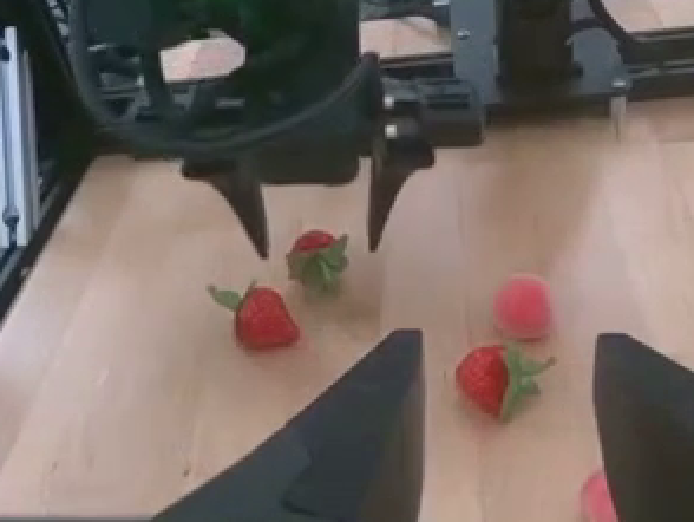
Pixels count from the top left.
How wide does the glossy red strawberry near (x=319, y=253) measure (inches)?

1.3 inches

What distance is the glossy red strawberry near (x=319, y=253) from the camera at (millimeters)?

437 millimeters

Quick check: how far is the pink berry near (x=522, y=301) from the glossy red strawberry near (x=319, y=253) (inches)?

4.7 inches

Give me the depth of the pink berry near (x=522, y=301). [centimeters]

39.8 centimeters

